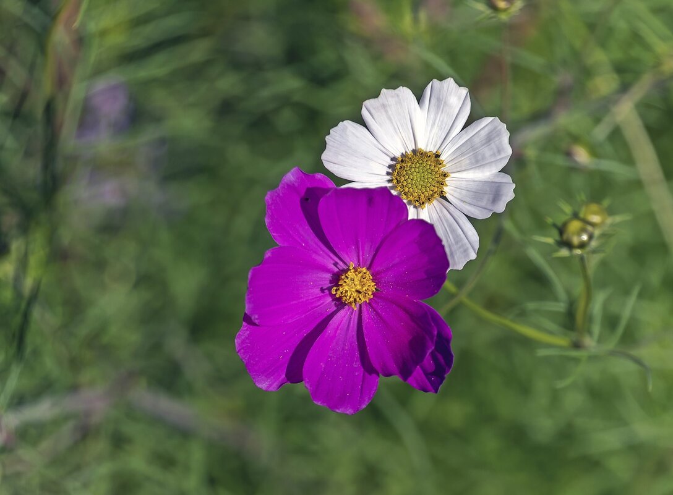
Operator: i wonder if the purple flower located at (343,295) is wider than 90 millimetres
Return a boolean.
Robot: false
Operator: i wonder if the magenta petal located at (341,366) is wider than 48 millimetres
Return a boolean.
Robot: false
Operator: i wonder if the white petal located at (443,112) is wider than 33 millimetres
Return a boolean.
Robot: false
Operator: i wonder if the flower disc florets located at (420,177) is wider than 37 millimetres
Return a boolean.
Robot: false
Operator: Length of the magenta petal located at (341,366)? Report lengths in millimetres.
Robot: 31 millimetres
Operator: What size is the white petal located at (443,112) along its longest edge? Report lengths in millimetres.
Robot: 22 millimetres
